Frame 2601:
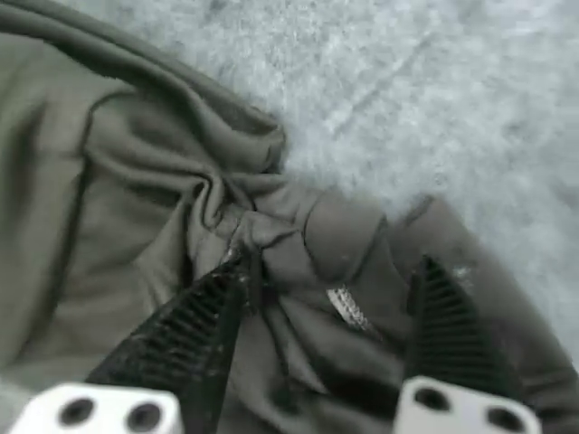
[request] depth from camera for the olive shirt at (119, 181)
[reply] about 12.8 cm
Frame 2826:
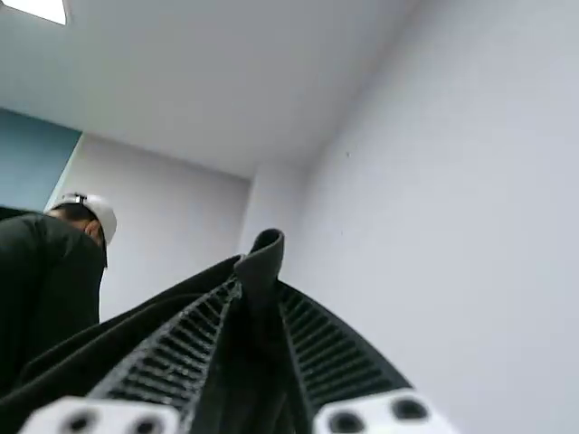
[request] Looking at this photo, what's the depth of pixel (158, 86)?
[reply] about 144.5 cm
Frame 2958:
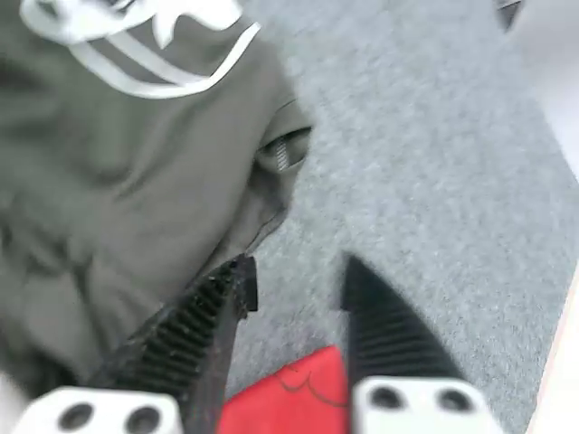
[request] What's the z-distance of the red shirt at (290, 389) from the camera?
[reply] about 26.3 cm
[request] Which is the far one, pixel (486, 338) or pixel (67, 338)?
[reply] pixel (486, 338)
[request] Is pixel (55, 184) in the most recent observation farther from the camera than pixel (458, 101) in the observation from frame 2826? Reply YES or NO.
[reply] NO
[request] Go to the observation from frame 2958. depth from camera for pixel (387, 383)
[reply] about 7.7 cm
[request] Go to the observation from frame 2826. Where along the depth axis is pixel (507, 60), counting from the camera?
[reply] about 64.7 cm
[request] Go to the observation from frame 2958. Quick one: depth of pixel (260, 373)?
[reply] about 26.5 cm
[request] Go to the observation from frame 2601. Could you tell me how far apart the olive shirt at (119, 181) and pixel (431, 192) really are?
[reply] about 9.7 cm
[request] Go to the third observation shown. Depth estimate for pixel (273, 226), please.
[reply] about 27.6 cm
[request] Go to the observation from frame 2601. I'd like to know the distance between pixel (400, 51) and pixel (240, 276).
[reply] about 7.8 cm
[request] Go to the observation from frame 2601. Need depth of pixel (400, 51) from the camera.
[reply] about 11.6 cm
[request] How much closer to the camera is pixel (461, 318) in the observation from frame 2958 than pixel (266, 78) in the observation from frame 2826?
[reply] 94.8 cm
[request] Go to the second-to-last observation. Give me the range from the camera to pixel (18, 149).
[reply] about 162.8 cm
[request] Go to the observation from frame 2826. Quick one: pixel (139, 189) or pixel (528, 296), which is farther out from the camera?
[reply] pixel (139, 189)
